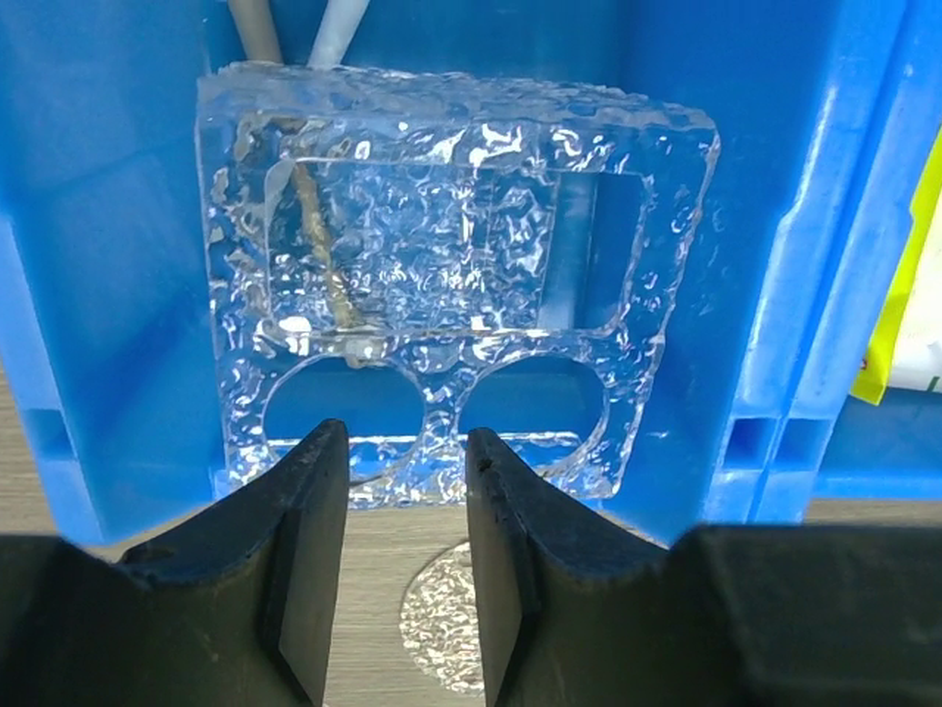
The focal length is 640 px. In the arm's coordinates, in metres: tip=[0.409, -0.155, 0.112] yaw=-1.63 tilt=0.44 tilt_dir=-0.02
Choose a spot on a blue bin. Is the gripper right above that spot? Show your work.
Blue bin: pixel (49, 80)
Going straight down, the gripper lands at: (404, 423)
Gap right in the image ~ -0.067 m
Gap up in the image ~ 0.076 m
Image right, in the arm's axes = (cos(yaw), sin(yaw)) = (cos(-1.63), sin(-1.63)) = (-0.059, -0.998)
Image up, in the arm's axes = (-sin(yaw), cos(yaw)) = (0.998, -0.059)
Move = gap right * image right + gap up * image up = -0.067 * (-0.059, -0.998) + 0.076 * (0.998, -0.059) = (0.080, 0.062) m
New position = tip + move = (0.409, -0.155) + (0.080, 0.062) = (0.489, -0.093) m
Length of the move = sqrt(0.080**2 + 0.062**2) = 0.101 m
Lined up (within 0.02 m)? 0.101 >= 0.02, so no
